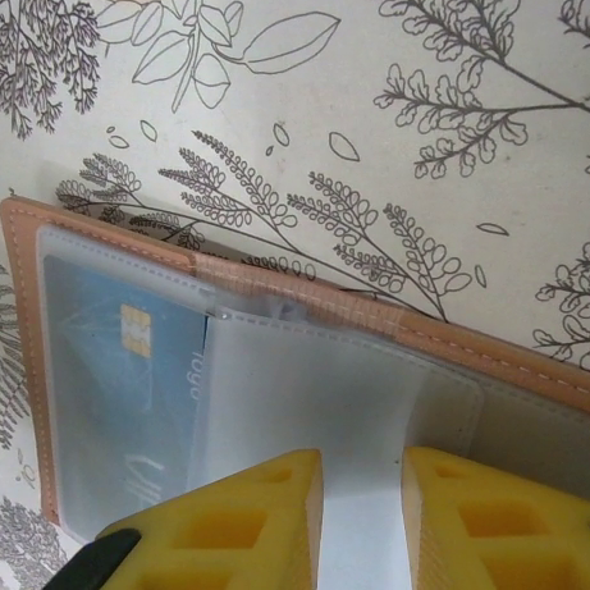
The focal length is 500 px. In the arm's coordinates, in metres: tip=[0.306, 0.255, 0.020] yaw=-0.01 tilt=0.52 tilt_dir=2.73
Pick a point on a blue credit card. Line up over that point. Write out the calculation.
Blue credit card: at (127, 346)
Where the gripper would land: (375, 458)
Offset right in the picture ≈ -0.061 m
Offset up in the picture ≈ 0.015 m
Picture right, in the arm's axes = (cos(yaw), sin(yaw)) = (cos(-0.01), sin(-0.01)) = (1.000, -0.010)
Picture up, in the arm's axes = (-sin(yaw), cos(yaw)) = (0.010, 1.000)
Move = offset right · picture right + offset up · picture up = -0.061 · (1.000, -0.010) + 0.015 · (0.010, 1.000) = (-0.061, 0.016) m
Goal = tip + move = (0.306, 0.255) + (-0.061, 0.016) = (0.245, 0.271) m
Length of the move = √((-0.061)² + 0.016²) = 0.063 m
Already lined up (within 0.02 m)? 0.063 ≥ 0.02, so no
